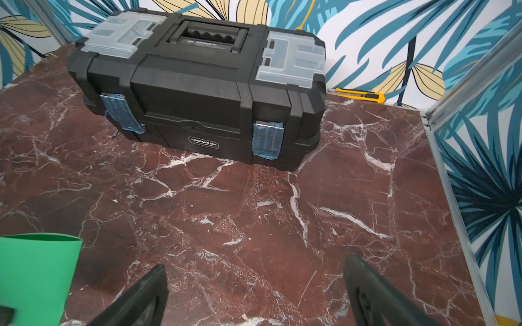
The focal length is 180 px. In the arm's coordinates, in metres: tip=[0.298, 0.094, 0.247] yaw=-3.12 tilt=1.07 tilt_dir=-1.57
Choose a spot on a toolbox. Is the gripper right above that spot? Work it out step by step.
Toolbox: pixel (213, 87)
Where the gripper would land: (251, 285)
Gap right in the image: about -0.064 m
Gap up in the image: about 0.216 m
Image right, in the arm's axes = (cos(yaw), sin(yaw)) = (cos(-3.12), sin(-3.12)) = (-1.000, -0.022)
Image up, in the arm's axes = (-sin(yaw), cos(yaw)) = (0.022, -1.000)
Move = gap right * image right + gap up * image up = -0.064 * (-1.000, -0.022) + 0.216 * (0.022, -1.000) = (0.069, -0.215) m
Goal = tip + move = (0.298, 0.094) + (0.069, -0.215) = (0.367, -0.121) m
Distance to move = sqrt(0.069^2 + (-0.215)^2) = 0.226 m
Lined up (within 0.02 m)? 0.226 >= 0.02, so no
